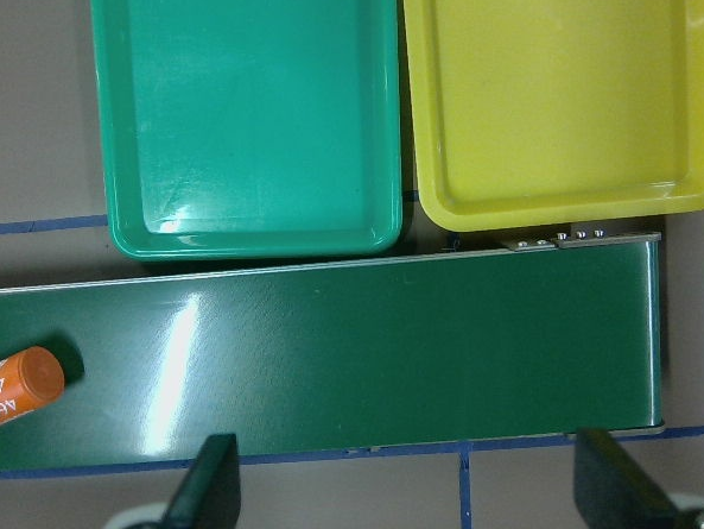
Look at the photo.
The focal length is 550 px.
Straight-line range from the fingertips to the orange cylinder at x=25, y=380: 14.8in.
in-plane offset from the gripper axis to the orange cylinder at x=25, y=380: 10.6in left and 3.0in down.
